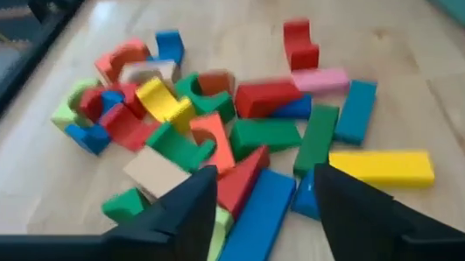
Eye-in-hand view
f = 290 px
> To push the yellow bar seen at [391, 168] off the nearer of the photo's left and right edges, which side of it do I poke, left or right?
left
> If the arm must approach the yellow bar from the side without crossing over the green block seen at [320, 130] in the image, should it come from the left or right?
right
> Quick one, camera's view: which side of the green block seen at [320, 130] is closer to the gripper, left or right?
left
